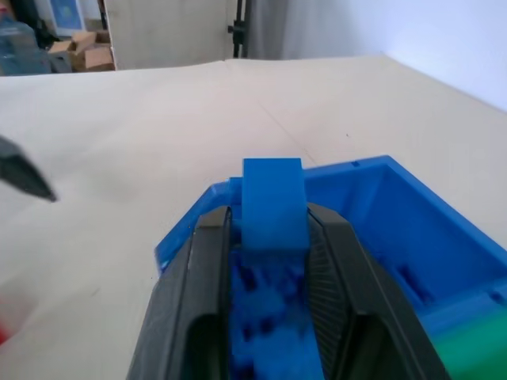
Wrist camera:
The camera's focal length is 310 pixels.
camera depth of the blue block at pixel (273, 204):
9.0 centimetres
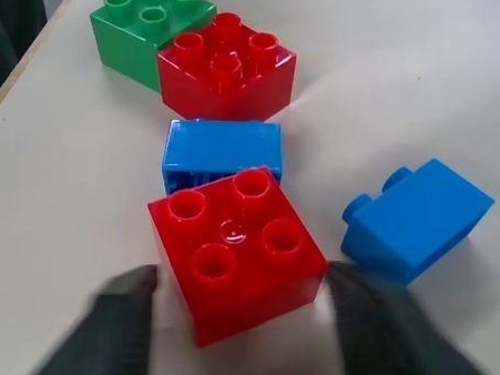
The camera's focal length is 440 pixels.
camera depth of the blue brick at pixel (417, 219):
10.2 centimetres
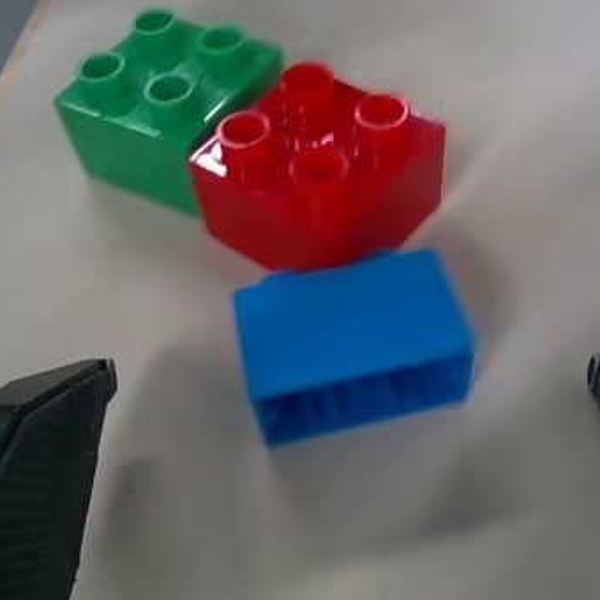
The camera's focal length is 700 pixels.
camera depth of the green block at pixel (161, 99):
12.2 centimetres
